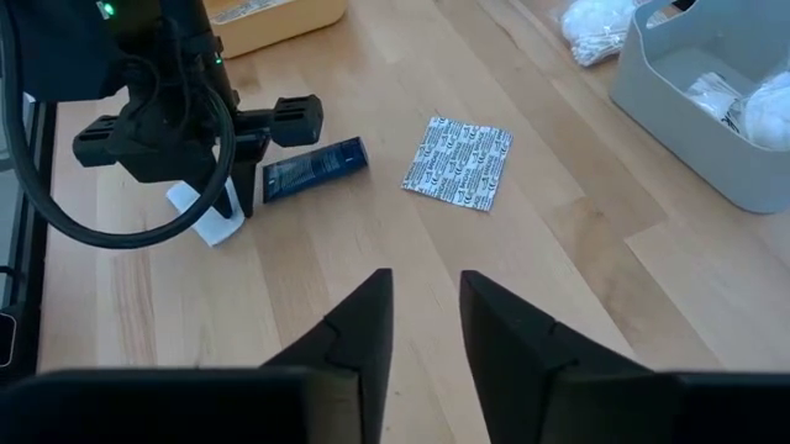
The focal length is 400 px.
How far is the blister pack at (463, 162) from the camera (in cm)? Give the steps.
True size ≈ 8.2 cm
Endpoints: (417, 148), (501, 174)
Size in the image = √((501 − 417)² + (174 − 148)²) = 88 px
Distance from the camera = focal length × true size ÷ size in the image = 400 × 8.2 ÷ 88 = 37.3 cm
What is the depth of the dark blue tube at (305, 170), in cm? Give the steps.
True size ≈ 10.1 cm
Endpoints: (263, 185), (365, 151)
Size in the image = √((365 − 263)² + (185 − 151)²) = 108 px
Distance from the camera = focal length × true size ÷ size in the image = 400 × 10.1 ÷ 108 = 37.4 cm
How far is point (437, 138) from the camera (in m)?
0.389
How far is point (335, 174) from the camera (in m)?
0.364
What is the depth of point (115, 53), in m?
0.197
